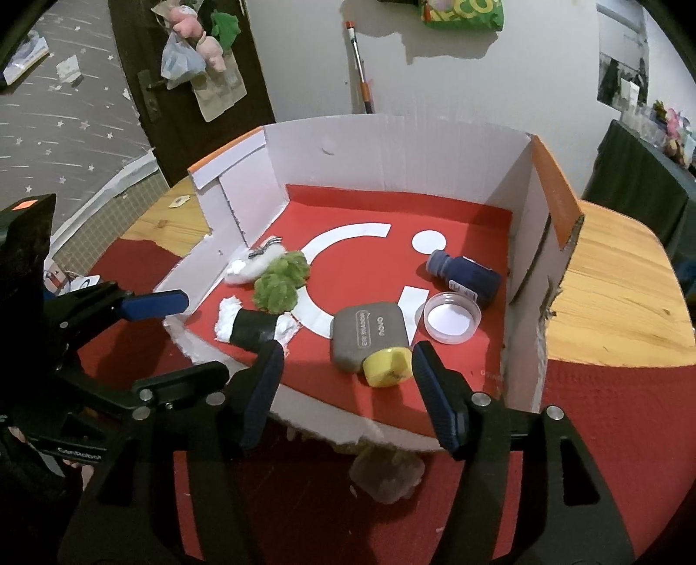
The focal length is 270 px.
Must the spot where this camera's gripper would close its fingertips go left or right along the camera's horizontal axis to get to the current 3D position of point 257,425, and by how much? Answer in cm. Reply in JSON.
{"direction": "left", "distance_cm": 2.9}

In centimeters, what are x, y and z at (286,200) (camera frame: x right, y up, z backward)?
(-7.5, 9.8, -32.6)

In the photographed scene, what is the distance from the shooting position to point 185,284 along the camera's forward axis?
0.218 meters

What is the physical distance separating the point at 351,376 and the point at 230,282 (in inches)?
5.50

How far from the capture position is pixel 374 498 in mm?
110

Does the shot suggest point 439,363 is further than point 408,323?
No

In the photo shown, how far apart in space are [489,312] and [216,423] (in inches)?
7.37

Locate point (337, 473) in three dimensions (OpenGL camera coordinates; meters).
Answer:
(-0.004, -0.117, -0.128)

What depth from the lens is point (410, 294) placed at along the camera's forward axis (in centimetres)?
20.9

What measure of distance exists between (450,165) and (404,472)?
23.9 centimetres

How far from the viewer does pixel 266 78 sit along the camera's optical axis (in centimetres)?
123.4

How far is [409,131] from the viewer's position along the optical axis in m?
0.211

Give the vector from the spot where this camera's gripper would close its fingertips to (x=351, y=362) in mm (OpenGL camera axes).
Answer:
(3, -16, -31)

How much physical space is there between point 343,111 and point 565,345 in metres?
1.453

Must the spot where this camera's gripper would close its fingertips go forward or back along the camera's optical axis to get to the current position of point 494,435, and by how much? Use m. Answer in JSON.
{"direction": "back", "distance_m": 0.072}

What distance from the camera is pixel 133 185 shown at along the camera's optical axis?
30.50 inches

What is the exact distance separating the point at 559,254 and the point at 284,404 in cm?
16.6

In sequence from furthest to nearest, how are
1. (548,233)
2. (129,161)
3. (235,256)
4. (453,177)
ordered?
(129,161)
(235,256)
(453,177)
(548,233)

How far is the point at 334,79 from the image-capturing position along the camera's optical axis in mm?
1112

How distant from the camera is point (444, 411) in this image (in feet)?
0.242

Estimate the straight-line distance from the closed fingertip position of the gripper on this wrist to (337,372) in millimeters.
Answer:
49

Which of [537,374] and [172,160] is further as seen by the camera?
[172,160]

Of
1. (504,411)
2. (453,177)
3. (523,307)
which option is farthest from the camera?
(453,177)

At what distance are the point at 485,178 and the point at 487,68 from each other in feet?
3.529

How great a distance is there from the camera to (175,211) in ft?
1.381

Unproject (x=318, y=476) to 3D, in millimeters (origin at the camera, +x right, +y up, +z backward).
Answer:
(-16, -120, -128)

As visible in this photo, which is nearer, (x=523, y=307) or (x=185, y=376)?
(x=185, y=376)
